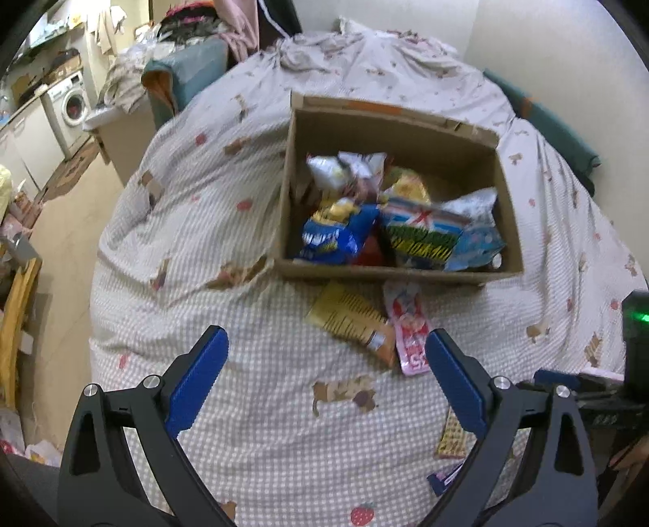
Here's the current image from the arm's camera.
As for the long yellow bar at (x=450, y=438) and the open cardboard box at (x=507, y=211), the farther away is the open cardboard box.
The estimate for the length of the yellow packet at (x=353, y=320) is 10.0 centimeters.
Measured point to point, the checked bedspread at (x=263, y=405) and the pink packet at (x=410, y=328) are 17.2 centimeters apart.
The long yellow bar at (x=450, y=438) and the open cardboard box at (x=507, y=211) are 28.0 centimeters apart.
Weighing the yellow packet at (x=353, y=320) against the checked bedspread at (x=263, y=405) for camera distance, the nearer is the checked bedspread.
